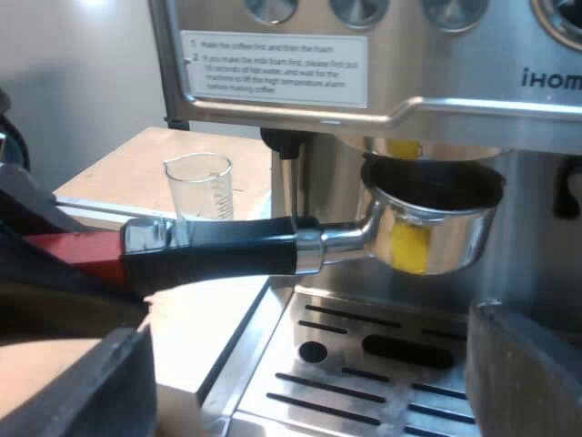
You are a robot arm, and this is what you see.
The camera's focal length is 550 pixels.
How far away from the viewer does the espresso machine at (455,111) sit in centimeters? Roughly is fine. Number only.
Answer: 19
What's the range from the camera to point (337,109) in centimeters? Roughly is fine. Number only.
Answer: 21
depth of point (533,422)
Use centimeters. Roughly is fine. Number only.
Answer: 8
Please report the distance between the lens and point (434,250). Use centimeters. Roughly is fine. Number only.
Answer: 23
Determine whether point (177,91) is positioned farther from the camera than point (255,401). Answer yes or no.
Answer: No.
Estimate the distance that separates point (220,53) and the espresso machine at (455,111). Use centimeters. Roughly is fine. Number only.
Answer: 9
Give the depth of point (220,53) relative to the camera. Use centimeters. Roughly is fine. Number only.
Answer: 21
